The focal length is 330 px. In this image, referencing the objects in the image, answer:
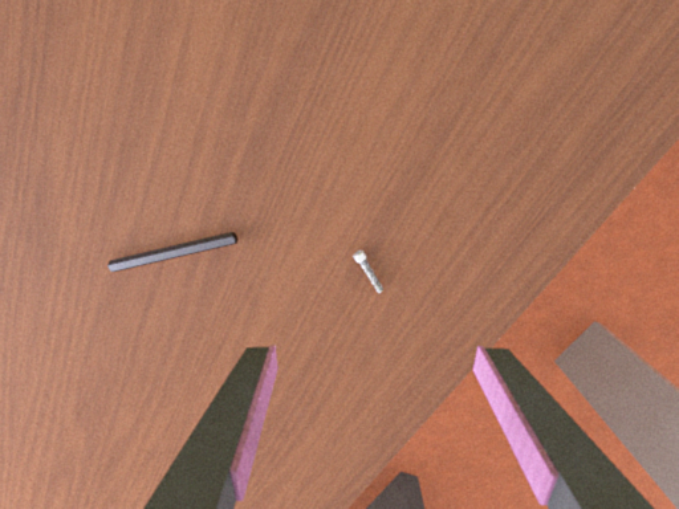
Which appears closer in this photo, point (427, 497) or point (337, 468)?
point (337, 468)

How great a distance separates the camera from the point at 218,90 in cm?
14.8

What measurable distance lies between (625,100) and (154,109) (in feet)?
0.714

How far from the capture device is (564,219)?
0.176 meters

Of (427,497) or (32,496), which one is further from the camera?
(427,497)

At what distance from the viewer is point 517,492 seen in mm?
1884

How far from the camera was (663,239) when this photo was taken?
3.967 feet

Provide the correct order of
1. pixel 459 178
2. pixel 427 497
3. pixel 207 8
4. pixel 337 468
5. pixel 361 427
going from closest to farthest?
1. pixel 207 8
2. pixel 459 178
3. pixel 361 427
4. pixel 337 468
5. pixel 427 497

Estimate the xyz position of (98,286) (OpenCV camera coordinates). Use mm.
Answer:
(-141, 19, 191)

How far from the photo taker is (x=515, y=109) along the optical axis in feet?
0.500

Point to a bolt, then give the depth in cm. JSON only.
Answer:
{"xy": [362, 259], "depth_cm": 17.8}

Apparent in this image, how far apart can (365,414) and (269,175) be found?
7.15 inches

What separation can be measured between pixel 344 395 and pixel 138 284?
0.496 feet

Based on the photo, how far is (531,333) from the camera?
54.75 inches

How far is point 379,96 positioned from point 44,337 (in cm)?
24.6

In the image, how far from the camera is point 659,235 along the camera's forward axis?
1.202m

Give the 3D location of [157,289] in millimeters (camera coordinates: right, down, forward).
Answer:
(-107, 21, 192)

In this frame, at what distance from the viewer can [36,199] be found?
168mm
